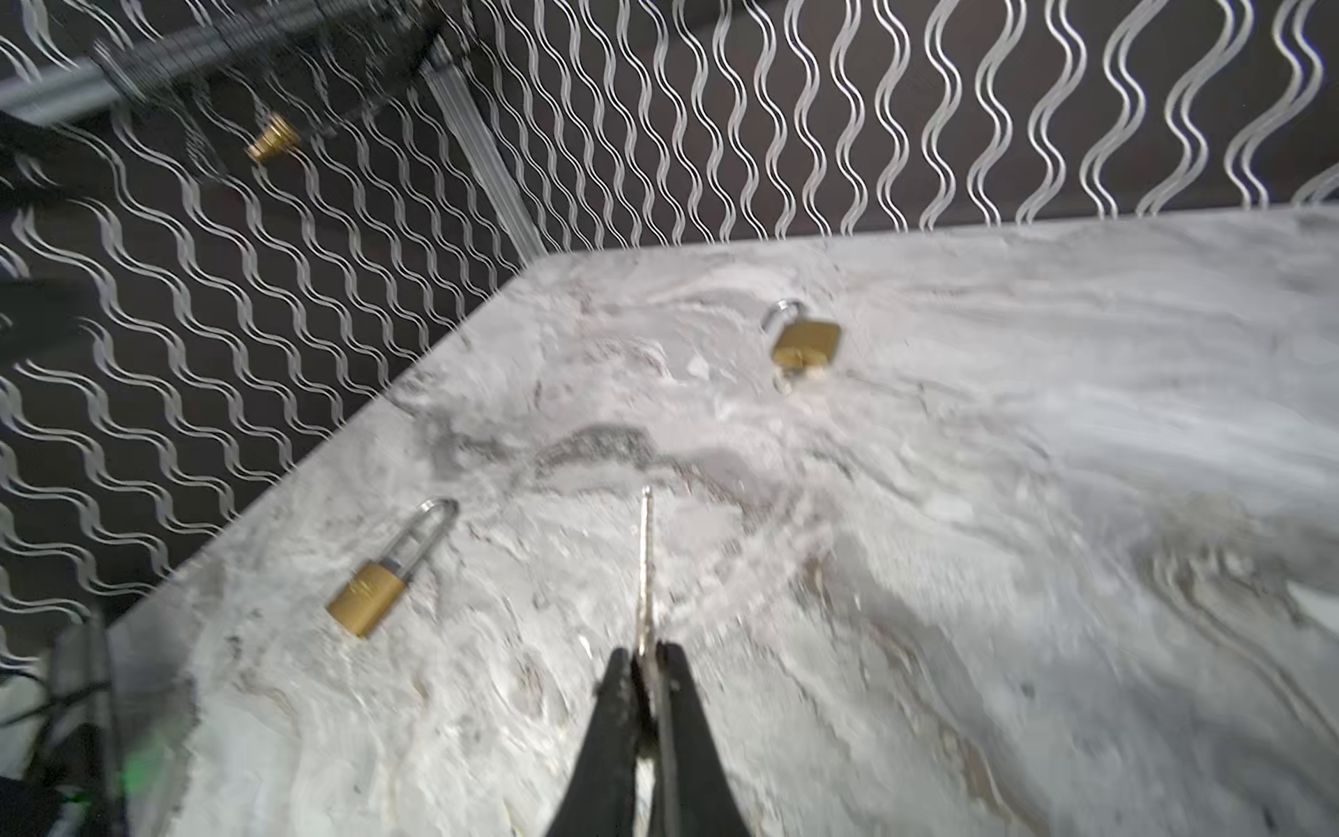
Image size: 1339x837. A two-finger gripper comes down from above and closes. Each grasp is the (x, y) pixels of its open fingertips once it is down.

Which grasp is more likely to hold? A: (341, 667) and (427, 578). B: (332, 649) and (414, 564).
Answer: B

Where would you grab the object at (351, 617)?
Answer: [[351, 658], [383, 556]]

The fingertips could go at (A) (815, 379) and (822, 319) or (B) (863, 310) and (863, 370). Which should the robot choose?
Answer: A

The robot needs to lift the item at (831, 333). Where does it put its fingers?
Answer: [[768, 347], [849, 349]]

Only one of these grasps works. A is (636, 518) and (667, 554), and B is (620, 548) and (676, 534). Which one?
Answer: B

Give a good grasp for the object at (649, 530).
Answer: [[629, 543], [669, 531]]

